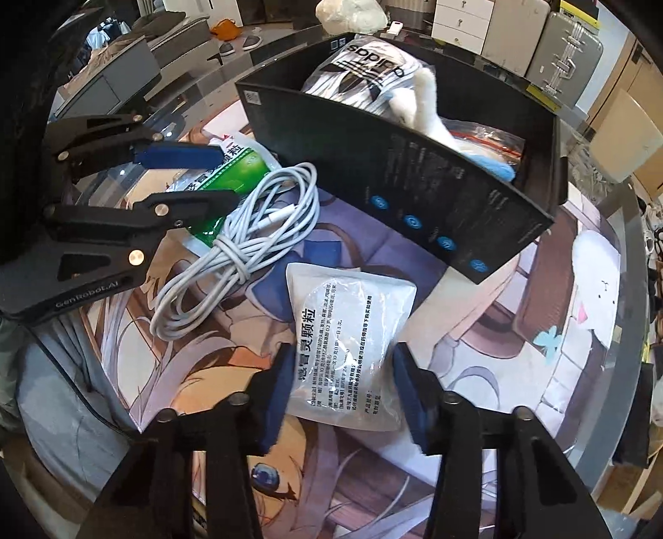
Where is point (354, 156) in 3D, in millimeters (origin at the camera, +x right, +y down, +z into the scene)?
(12, -64, 135)

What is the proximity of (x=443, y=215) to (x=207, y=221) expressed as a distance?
0.146 meters

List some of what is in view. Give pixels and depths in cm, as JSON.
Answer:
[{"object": "white translucent granule pouch", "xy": [351, 332], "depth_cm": 13.1}]

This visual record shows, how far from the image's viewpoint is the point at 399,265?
0.168 m

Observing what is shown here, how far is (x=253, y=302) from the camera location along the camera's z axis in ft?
0.554

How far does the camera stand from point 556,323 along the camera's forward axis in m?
0.139

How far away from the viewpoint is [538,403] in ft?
0.397

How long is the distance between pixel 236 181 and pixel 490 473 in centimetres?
28.0

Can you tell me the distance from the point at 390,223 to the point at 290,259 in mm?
73

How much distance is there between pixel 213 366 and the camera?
0.508 feet

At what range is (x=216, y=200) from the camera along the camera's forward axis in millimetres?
148

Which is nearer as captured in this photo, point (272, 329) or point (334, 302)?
point (334, 302)

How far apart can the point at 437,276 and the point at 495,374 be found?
80 mm

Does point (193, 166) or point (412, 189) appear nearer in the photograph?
point (412, 189)

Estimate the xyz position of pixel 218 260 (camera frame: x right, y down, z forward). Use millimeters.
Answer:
(-72, -7, 151)

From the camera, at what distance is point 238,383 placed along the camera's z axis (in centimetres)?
15.0

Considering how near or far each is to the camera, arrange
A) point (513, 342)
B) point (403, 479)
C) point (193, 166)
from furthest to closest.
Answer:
point (193, 166), point (513, 342), point (403, 479)

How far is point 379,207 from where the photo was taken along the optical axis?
0.163 meters
